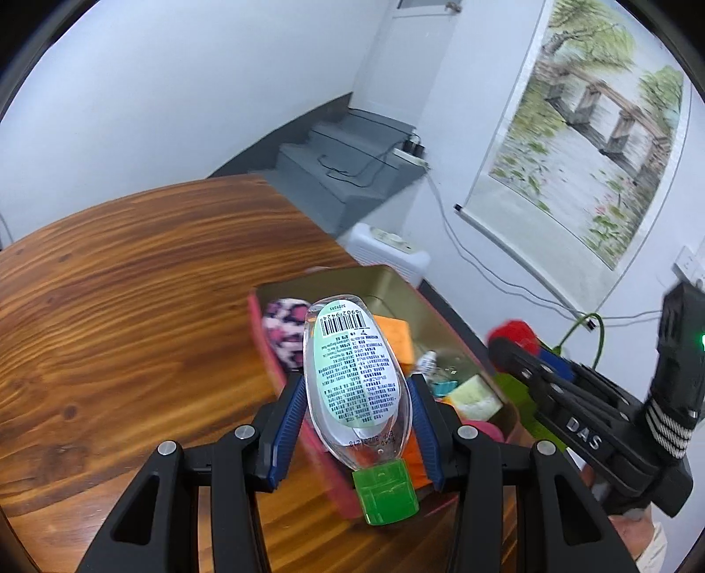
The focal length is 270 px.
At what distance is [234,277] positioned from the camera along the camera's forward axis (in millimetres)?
329

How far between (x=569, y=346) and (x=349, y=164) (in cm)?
143.4

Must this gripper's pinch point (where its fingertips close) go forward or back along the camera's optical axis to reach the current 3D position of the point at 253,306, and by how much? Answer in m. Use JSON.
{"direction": "forward", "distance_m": 0.104}

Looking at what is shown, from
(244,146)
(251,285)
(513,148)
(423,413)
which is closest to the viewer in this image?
(423,413)

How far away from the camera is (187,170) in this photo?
1.31 meters

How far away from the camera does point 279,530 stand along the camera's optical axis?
0.15 meters

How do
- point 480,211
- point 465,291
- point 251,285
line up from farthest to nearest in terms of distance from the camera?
point 465,291, point 480,211, point 251,285

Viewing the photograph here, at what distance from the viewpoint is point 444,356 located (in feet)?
0.95

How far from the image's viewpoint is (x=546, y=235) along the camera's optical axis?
32.31 inches

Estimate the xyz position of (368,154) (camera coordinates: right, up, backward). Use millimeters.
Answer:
(63, 814, -1256)

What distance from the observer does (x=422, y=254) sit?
0.71 metres

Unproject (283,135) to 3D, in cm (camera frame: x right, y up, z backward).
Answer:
(-49.9, 118.8, -152.4)

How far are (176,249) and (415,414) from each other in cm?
39.9

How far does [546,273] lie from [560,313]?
0.17 metres

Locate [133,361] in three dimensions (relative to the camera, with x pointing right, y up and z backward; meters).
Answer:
(-0.226, -0.052, -0.204)

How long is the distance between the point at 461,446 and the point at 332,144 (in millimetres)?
1778

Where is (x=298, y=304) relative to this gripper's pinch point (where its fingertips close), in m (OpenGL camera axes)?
(-0.042, 0.039, -0.065)

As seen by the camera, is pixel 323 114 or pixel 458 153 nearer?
pixel 458 153

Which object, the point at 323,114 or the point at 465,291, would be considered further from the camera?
the point at 323,114

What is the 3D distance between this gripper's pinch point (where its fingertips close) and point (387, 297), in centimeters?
23.3

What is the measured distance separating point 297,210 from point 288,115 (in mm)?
1467

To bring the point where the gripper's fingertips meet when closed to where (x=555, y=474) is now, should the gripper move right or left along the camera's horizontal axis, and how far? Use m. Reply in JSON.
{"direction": "right", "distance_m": 0.056}

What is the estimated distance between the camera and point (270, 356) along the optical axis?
0.675ft

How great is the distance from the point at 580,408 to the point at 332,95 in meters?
2.08

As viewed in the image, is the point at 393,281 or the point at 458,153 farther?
the point at 458,153

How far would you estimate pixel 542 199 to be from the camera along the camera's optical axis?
0.79 meters

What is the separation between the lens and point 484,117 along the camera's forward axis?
2.812 feet
